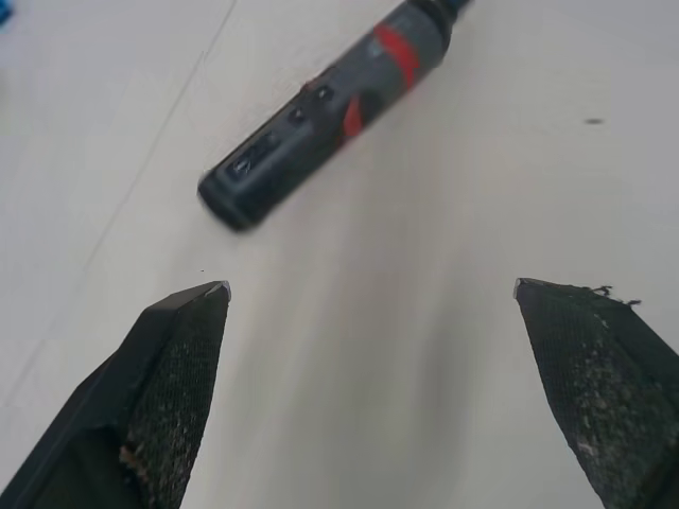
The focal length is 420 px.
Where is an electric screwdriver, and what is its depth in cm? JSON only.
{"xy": [337, 103], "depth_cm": 19.9}
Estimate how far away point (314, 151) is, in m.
0.202
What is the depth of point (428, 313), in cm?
18.6
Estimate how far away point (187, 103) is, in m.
0.255
